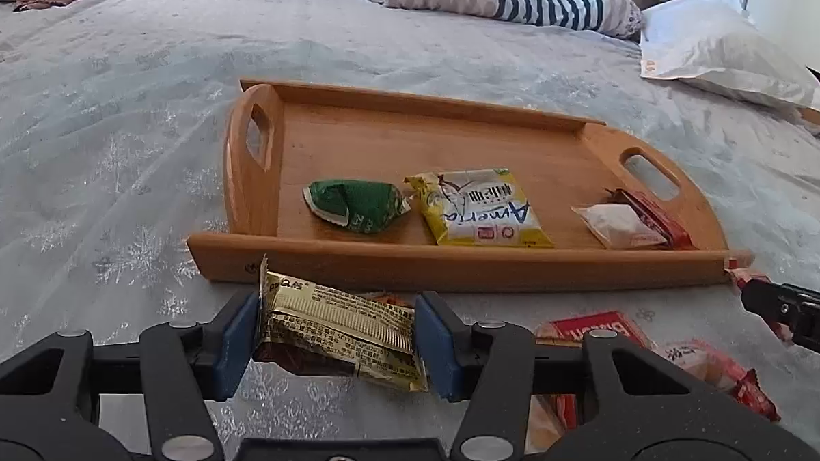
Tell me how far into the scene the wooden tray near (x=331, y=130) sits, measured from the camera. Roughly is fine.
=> 42 centimetres.
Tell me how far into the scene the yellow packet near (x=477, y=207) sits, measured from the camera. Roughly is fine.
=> 31 centimetres.
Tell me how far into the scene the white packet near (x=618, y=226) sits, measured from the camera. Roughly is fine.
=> 30 centimetres.
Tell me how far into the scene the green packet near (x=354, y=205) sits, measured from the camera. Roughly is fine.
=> 29 centimetres.
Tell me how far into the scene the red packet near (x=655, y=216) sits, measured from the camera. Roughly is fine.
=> 33 centimetres.
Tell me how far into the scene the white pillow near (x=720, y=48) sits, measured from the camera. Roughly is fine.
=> 87 centimetres.
